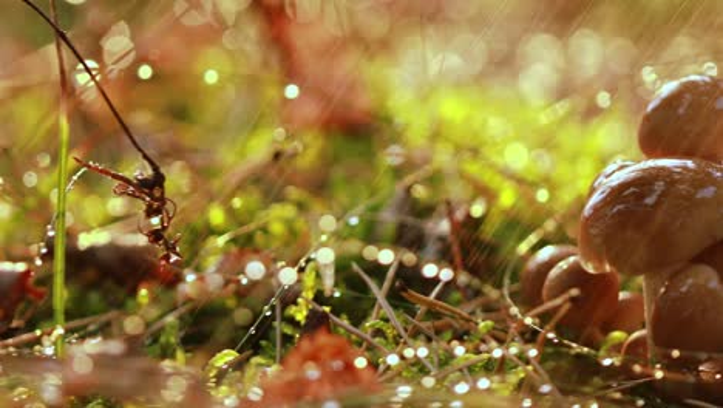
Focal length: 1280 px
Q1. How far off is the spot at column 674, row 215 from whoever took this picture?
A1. Roughly 32 centimetres.

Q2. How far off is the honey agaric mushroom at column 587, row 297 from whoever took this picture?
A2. Roughly 36 centimetres.

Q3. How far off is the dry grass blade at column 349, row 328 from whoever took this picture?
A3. Roughly 34 centimetres.

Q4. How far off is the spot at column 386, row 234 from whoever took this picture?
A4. Roughly 46 centimetres.

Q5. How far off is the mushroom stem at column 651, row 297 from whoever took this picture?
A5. Roughly 34 centimetres.

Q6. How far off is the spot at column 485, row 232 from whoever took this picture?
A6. Roughly 46 centimetres.

